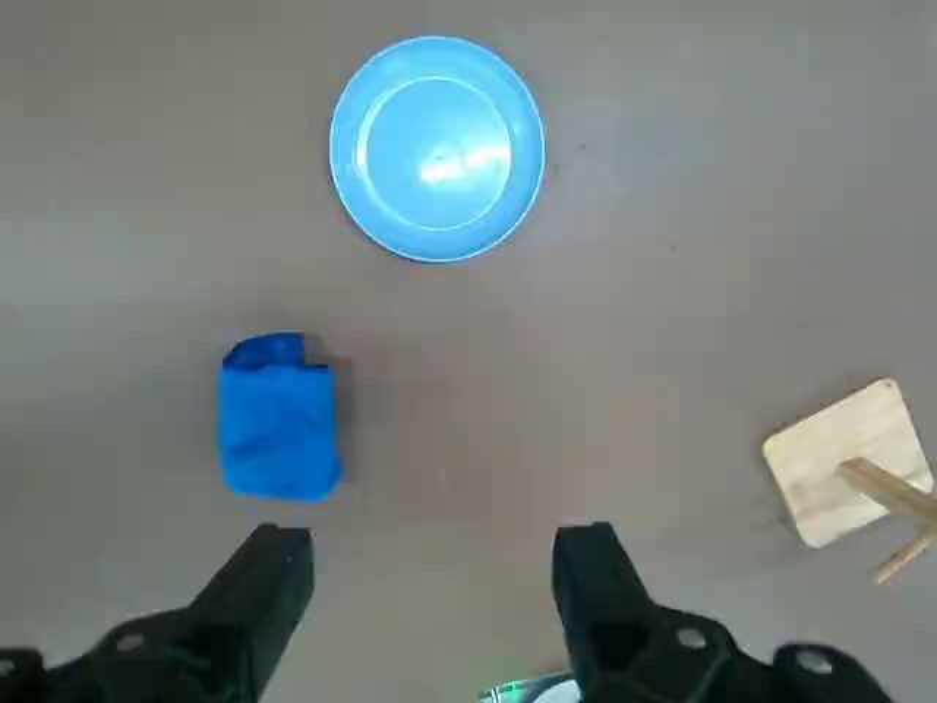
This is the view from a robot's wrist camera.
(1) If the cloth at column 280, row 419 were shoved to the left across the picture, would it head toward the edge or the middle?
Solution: the edge
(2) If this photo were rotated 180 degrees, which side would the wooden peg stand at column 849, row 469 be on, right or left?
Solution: left
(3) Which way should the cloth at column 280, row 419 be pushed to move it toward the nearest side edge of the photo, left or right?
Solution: left
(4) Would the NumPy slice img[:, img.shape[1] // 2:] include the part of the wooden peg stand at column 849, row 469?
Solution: yes
